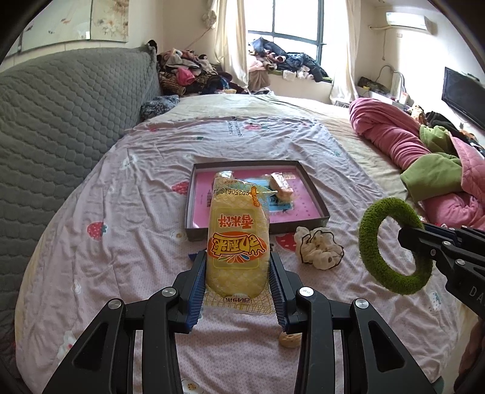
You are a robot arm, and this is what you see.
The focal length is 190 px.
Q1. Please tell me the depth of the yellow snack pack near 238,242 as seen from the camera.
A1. approx. 0.115 m

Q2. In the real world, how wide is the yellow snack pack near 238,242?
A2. approx. 0.039 m

